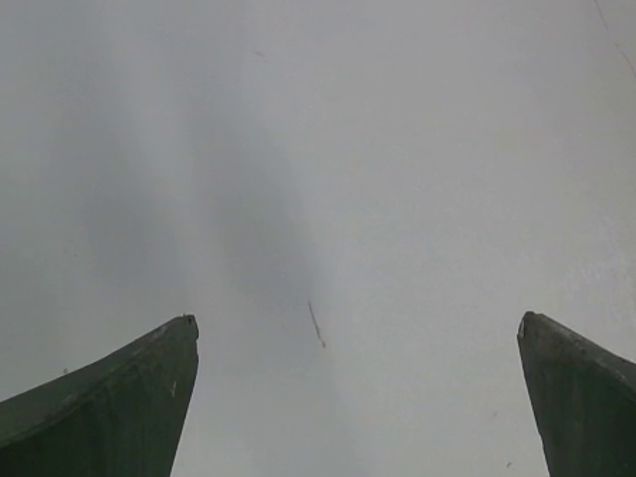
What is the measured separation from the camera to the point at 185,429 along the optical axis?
0.975ft

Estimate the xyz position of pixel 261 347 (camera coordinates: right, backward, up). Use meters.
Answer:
(-0.029, -0.292, -0.057)

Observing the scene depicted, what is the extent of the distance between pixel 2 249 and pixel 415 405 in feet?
0.769

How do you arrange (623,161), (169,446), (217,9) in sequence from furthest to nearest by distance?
1. (217,9)
2. (623,161)
3. (169,446)

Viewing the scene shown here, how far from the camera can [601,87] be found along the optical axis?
10.60 inches

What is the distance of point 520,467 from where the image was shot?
0.905ft

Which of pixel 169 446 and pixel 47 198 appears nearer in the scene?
pixel 169 446

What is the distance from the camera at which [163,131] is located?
0.297 metres

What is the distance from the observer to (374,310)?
0.284 m

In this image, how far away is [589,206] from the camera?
270mm

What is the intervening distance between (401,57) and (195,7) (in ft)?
0.361

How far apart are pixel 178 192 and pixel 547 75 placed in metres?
0.199

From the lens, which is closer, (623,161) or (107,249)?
(623,161)

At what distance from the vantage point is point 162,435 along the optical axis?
0.414 ft

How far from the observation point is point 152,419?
12.1cm

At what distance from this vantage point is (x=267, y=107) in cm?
29.0

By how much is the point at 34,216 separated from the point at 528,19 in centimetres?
27.7

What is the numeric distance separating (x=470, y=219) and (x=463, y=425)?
0.106 m

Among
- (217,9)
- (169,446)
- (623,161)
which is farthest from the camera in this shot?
(217,9)

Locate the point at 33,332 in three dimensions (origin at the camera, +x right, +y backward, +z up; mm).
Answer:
(-152, -307, -51)

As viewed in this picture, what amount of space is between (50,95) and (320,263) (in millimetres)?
168

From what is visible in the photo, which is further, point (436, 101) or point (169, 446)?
point (436, 101)

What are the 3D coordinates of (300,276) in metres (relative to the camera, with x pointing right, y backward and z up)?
(-0.009, -0.289, -0.019)
